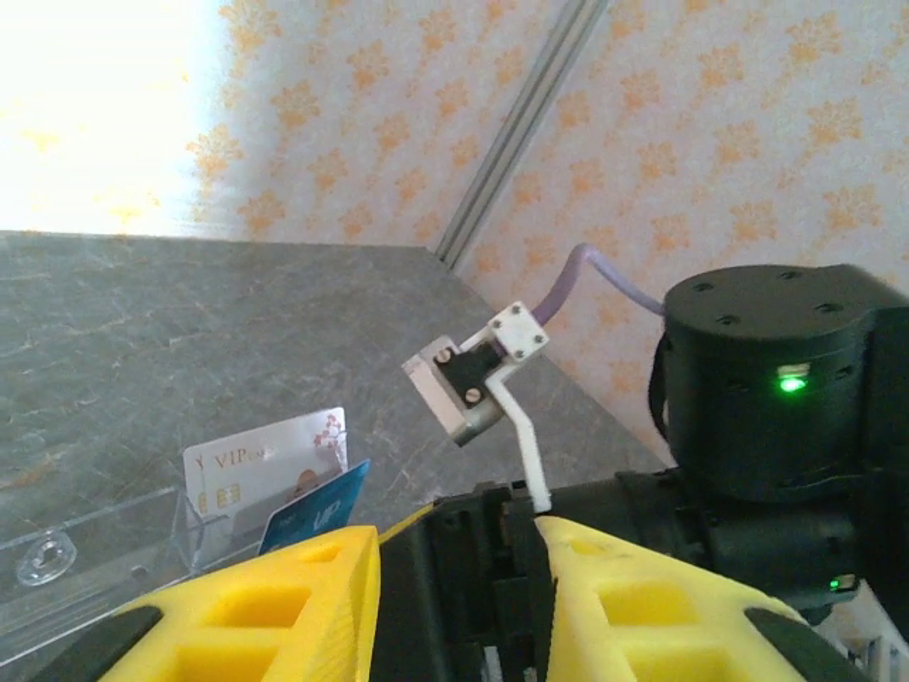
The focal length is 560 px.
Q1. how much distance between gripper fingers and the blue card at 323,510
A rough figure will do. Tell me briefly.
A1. Around 0.21 m to the blue card at 323,510.

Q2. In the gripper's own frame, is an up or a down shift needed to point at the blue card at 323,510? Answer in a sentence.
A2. For pointing at the blue card at 323,510, the required vertical shift in the end effector's frame is down.

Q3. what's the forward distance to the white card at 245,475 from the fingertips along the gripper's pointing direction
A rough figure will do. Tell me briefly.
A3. Around 0.14 m to go.

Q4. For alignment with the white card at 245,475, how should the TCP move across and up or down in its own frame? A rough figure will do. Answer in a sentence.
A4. The gripper should go 0.10 m left and 0.10 m down.

